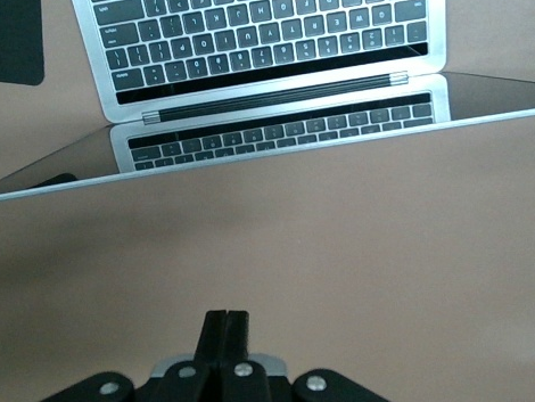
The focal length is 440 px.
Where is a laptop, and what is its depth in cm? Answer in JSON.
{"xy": [260, 23], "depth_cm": 36.8}
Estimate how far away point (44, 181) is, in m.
0.25
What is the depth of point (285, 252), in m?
0.45
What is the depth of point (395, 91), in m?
0.37
